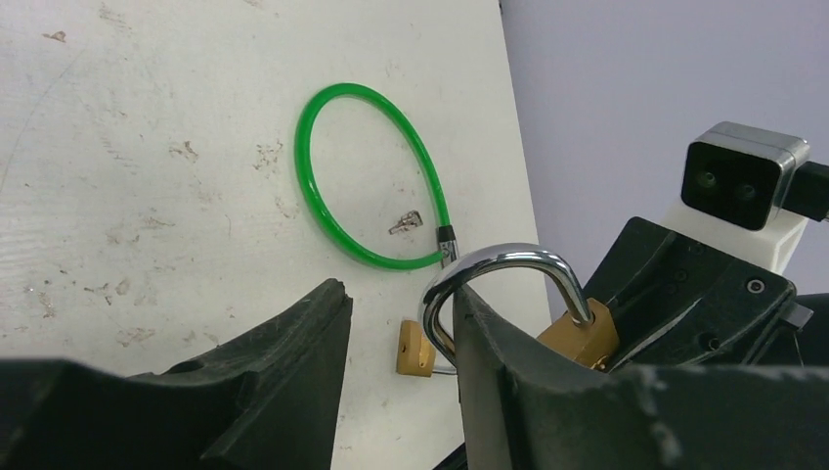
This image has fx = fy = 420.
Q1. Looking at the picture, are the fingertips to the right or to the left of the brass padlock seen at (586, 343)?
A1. Left.

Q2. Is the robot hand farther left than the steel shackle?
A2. Yes.

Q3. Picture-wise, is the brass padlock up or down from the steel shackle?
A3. Down.

